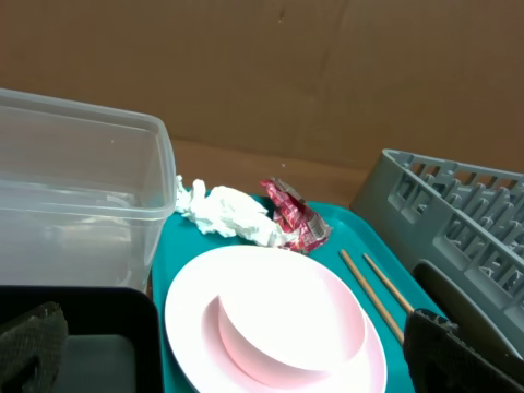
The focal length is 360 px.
Which direction and how far sideways to align the fingertips with the dish rack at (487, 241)? A rough figure will do. Say it as you would aloud.
Right twenty-six centimetres.

How far in the gripper's pointing direction does the dish rack lie beyond the fingertips? A rough figure will do. Say it as you would aloud.
Twenty-four centimetres.

Along the gripper frame's vertical axis, how far is the wooden chopstick at (394, 328) from where the gripper points? A rough figure will do. Say it as you would aloud.
Down twenty centimetres.

Determine if the wooden chopstick at (394, 328) is positioned left of the end effector.
No.

How far in front of the tool tip does the wooden chopstick at (394, 328) sit along the tool axis, ignoring sideways offset? A rough figure will do. Say it as you would aloud.
Nineteen centimetres.

